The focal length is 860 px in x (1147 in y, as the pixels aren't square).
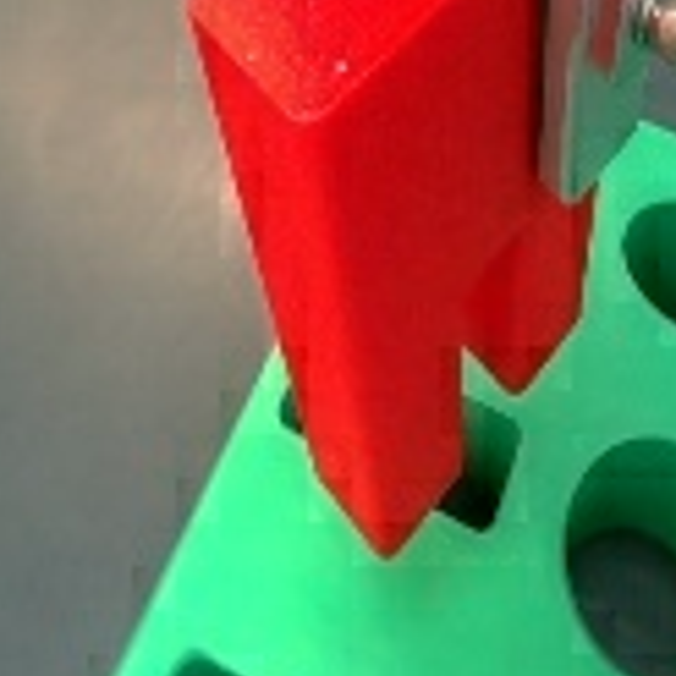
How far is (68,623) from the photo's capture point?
0.946ft

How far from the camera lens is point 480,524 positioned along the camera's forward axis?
0.282 meters

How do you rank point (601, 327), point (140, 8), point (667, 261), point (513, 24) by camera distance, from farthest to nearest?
point (140, 8) > point (667, 261) > point (601, 327) > point (513, 24)

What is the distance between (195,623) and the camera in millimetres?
232

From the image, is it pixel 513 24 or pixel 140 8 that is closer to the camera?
pixel 513 24

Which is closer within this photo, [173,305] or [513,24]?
[513,24]

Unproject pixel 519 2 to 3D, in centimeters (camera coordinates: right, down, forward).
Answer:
(2.4, -3.4, 11.2)

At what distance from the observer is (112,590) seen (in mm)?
291

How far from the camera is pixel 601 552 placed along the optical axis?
0.903 feet

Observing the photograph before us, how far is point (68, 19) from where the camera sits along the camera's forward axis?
399 mm

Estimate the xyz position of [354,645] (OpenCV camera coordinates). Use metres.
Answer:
(0.005, 0.058, 0.224)

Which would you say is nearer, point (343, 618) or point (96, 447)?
point (343, 618)

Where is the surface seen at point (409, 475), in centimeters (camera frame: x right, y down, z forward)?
(1.4, 2.0, 16.8)

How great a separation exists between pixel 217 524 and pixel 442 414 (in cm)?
9.8

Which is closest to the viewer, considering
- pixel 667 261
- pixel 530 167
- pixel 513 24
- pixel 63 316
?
pixel 513 24

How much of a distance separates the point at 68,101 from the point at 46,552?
15.1 cm

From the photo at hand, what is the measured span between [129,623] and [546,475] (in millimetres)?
138

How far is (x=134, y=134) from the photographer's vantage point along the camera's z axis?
1.204 ft

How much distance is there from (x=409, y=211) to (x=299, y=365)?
0.123 feet

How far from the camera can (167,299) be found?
333mm

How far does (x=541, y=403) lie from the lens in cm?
24.4

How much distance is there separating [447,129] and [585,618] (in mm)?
187

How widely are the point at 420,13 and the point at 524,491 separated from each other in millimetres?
150
